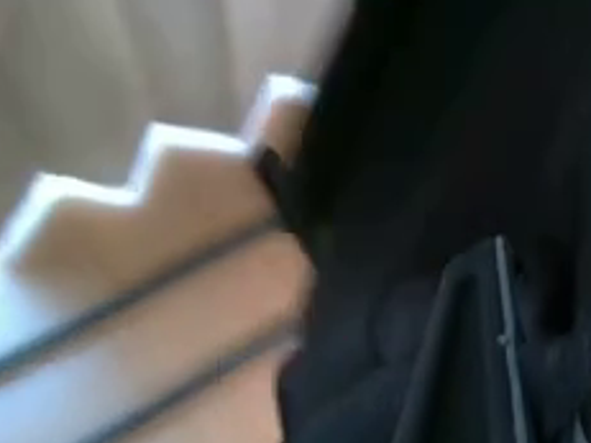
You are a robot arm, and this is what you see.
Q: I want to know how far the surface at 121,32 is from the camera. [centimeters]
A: 110.7 cm or so.
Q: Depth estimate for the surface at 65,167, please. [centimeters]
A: Around 123.2 cm.
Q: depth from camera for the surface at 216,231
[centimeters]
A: Somewhere near 135.2 cm.
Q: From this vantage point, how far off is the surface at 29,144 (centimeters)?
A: Around 118.2 cm.
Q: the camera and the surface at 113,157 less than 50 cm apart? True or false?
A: False
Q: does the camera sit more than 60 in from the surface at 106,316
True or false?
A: False
